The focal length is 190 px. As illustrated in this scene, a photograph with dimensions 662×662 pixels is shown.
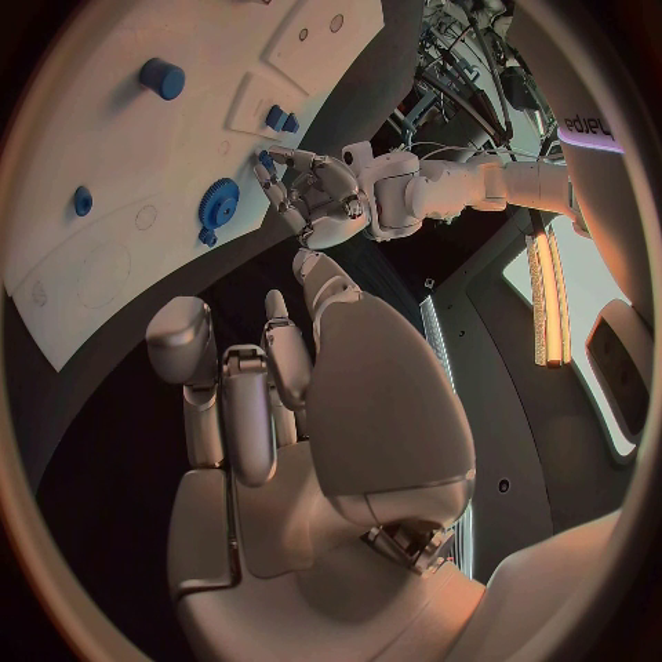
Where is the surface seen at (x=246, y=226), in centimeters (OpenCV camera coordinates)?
(-15.4, -15.9, 31.8)

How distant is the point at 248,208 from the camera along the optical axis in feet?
0.936

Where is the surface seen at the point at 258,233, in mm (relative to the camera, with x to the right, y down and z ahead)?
(-159, -182, 400)

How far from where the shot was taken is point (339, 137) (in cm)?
36.0

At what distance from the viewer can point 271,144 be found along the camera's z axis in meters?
0.208

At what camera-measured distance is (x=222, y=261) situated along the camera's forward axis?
328mm

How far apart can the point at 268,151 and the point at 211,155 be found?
0.279 ft

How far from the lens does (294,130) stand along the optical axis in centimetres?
19.4

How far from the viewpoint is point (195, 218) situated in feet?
0.603

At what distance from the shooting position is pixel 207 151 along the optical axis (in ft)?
0.442

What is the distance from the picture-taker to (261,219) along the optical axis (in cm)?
35.6

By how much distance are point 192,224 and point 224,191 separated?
0.053m

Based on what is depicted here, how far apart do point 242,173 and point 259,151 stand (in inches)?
1.36

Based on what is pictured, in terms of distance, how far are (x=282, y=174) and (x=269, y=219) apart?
0.127 metres

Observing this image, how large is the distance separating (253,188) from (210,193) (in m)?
0.097

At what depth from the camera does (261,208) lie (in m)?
0.322

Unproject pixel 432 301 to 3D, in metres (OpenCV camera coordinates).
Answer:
(1.799, -0.388, 2.834)

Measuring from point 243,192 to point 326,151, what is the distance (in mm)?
248
